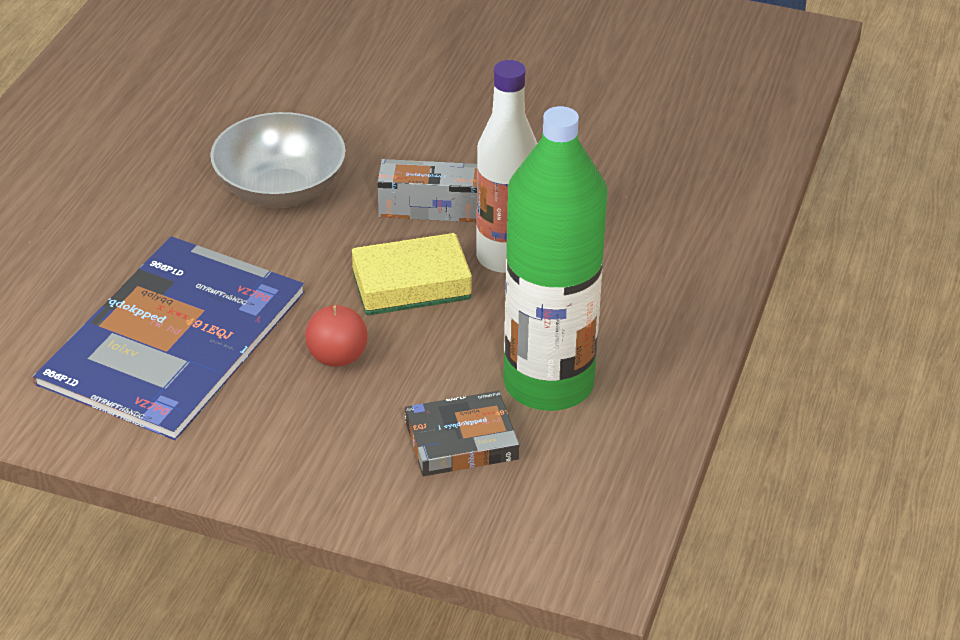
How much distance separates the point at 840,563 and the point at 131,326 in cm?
124.9

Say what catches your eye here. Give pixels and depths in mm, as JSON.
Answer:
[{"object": "book", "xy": [170, 337], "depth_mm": 1888}, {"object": "box", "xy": [461, 433], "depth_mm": 1782}]

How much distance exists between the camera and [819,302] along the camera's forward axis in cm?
315.9

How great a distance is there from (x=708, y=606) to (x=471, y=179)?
920 mm

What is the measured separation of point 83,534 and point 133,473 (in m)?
1.048

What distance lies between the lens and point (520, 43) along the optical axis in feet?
7.512

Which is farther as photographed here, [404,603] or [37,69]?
[404,603]

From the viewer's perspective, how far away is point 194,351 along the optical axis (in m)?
1.873

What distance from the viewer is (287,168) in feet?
6.893

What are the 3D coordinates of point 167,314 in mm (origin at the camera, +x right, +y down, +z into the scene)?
(-308, -5, 1912)

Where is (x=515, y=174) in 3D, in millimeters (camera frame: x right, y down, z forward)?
(31, -128, 1708)

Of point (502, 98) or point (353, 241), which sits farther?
point (353, 241)

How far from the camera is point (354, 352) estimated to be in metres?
1.851

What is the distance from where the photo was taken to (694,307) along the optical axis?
1.946 metres

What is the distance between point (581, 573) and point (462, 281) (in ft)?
1.219

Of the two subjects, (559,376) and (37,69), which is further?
(37,69)

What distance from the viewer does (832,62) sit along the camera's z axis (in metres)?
2.266

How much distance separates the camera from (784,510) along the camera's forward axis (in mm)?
2820
